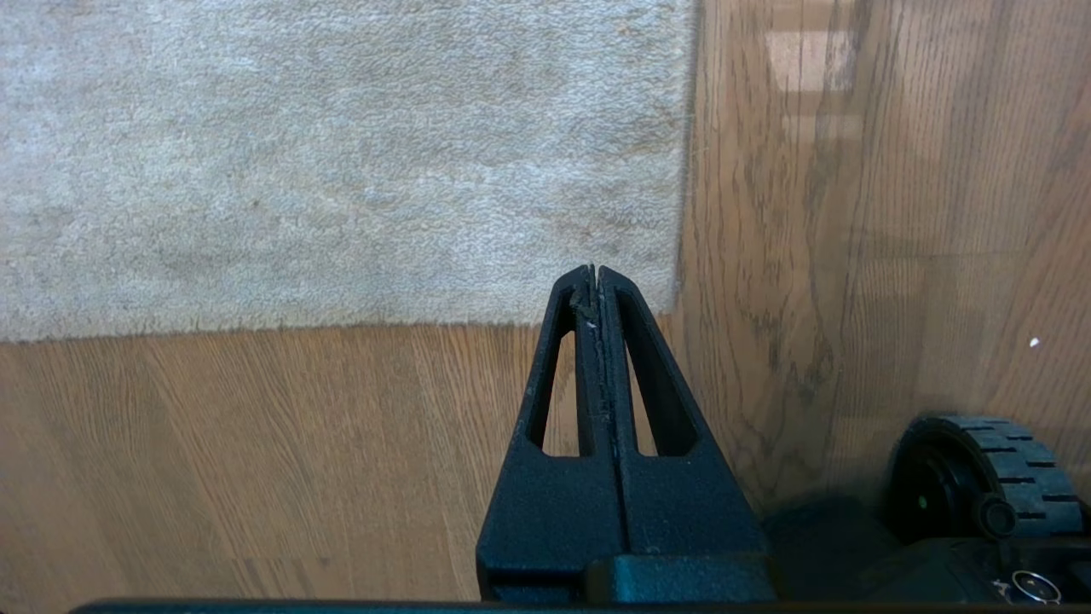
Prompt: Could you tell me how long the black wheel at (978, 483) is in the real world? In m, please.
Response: Probably 0.137 metres.

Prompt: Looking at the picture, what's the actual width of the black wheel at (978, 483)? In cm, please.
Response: I'd put it at 9.2 centimetres.

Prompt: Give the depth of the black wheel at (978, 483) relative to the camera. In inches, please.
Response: 17.0 inches, roughly.

